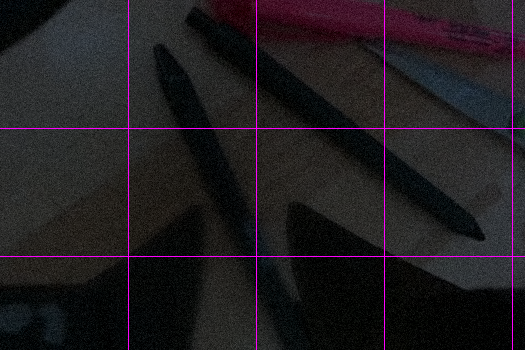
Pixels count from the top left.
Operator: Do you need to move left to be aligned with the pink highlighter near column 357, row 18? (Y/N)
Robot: N.
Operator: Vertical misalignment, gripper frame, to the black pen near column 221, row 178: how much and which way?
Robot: Approximately 0.4 inches up.
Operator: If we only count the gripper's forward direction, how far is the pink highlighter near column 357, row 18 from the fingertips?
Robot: Around 1.3 inches forward.
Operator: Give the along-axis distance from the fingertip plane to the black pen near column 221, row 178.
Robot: Approximately 0.4 inches.
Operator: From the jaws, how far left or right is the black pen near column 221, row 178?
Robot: It comes to 0.4 inches to the left.
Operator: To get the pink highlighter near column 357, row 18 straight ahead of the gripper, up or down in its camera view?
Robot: It has to go up to point at the pink highlighter near column 357, row 18.
